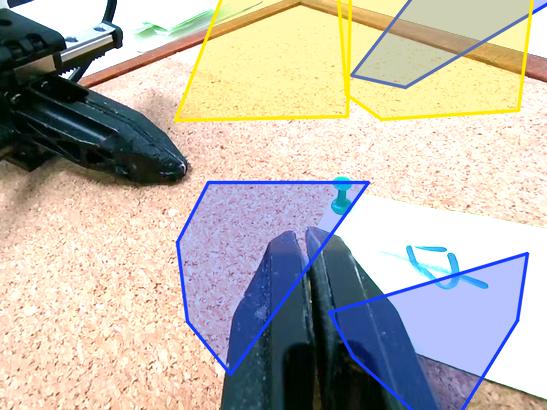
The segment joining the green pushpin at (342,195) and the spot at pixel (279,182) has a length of 3 centimeters.
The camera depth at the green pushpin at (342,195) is 12 centimeters.
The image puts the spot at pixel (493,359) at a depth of 8 centimeters.
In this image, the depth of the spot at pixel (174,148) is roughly 15 centimeters.
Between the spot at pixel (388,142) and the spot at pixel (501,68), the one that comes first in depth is the spot at pixel (388,142).
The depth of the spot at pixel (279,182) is 14 centimeters.
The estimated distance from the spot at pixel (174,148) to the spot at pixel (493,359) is 13 centimeters.
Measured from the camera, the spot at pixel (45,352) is 10 centimeters away.
